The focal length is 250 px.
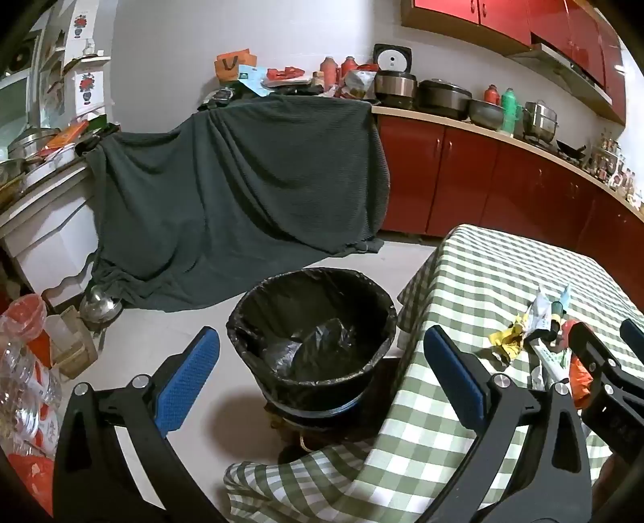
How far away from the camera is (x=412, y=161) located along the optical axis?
44.99 inches

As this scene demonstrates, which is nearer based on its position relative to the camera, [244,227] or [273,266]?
[273,266]

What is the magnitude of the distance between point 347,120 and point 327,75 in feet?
1.51

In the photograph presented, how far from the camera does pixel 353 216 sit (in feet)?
4.31

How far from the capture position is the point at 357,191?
1.26 m

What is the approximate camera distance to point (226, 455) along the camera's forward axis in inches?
20.53

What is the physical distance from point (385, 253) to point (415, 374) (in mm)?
1199

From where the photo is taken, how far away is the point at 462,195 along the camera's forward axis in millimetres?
1189

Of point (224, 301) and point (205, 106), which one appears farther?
point (205, 106)

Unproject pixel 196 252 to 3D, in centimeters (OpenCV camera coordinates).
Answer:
(-68.2, -4.6, 122.3)

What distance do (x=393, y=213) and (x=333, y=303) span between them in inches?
41.31

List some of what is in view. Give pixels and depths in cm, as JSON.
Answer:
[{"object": "bin", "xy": [312, 326], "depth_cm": 42.0}]

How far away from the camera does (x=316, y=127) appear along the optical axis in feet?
3.63

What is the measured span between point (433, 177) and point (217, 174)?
1176 millimetres

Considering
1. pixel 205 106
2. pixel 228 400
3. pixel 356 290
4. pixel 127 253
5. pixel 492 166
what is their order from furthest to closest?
1. pixel 205 106
2. pixel 492 166
3. pixel 127 253
4. pixel 228 400
5. pixel 356 290

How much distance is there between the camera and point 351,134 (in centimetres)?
111.4

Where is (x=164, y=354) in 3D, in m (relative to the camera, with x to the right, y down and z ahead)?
(-0.622, 0.370, 0.784)

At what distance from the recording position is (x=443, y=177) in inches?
45.56
